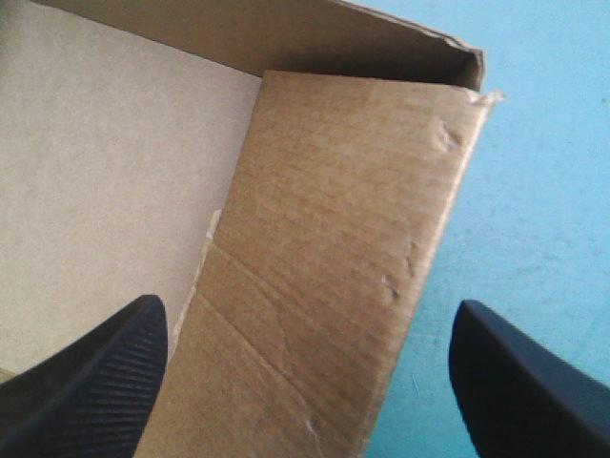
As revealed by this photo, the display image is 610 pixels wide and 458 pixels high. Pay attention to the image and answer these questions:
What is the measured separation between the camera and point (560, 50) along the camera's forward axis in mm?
215

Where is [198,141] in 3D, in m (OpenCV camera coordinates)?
(-0.051, -0.032, 0.229)

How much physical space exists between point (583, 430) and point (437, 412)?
0.565 feet

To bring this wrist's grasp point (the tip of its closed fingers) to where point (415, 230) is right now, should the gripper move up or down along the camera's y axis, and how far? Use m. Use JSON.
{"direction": "up", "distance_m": 0.026}

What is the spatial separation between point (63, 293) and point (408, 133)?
194 millimetres

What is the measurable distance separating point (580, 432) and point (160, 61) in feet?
0.716

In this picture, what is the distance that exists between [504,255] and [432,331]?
4.9cm

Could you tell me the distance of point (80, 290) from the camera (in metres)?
0.235

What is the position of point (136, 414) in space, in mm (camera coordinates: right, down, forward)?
(-37, 46, 105)

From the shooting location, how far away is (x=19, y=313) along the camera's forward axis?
0.779ft

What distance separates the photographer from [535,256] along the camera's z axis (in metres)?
0.220

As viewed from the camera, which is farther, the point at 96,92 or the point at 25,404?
the point at 96,92

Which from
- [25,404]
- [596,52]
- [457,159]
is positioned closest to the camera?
[25,404]

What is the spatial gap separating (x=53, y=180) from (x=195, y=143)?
0.240 feet

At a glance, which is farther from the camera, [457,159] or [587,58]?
[587,58]

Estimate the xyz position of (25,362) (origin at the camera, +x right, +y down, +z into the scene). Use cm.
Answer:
(-14.0, 7.8, 23.8)

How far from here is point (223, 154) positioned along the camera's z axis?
228 mm

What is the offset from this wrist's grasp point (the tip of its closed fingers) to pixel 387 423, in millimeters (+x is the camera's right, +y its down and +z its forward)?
(39, 72, 105)

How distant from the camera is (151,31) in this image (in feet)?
0.695

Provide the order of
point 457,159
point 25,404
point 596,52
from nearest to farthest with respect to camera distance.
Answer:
1. point 25,404
2. point 457,159
3. point 596,52

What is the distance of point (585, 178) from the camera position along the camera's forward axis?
0.217 metres

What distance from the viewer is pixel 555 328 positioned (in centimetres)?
22.0

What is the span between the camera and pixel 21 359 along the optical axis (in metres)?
0.238

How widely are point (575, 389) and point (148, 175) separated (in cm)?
19.9

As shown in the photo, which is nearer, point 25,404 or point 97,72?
point 25,404

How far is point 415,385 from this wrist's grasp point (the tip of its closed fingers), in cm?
12.7

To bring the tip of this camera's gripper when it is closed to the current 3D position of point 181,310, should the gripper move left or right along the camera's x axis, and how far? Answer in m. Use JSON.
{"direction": "left", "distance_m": 0.062}
